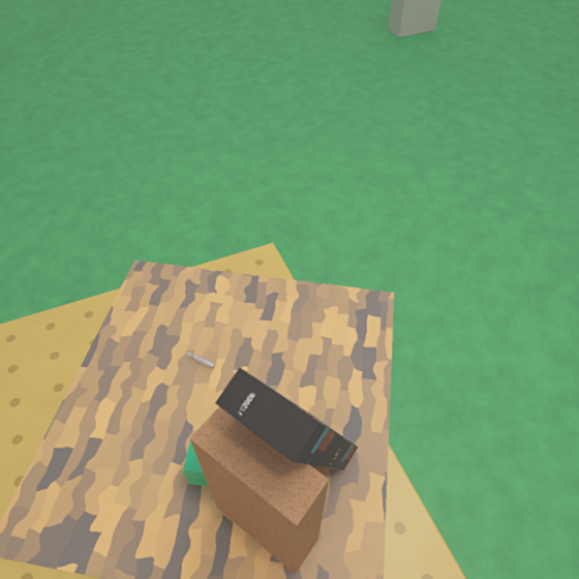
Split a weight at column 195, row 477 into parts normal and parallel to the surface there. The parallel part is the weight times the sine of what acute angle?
90 deg
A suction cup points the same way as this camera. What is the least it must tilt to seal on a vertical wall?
50 deg
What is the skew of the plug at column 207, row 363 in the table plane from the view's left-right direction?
29 deg
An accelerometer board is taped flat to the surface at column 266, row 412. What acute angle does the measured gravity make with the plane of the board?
68 deg
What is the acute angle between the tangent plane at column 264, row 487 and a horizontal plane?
0 deg
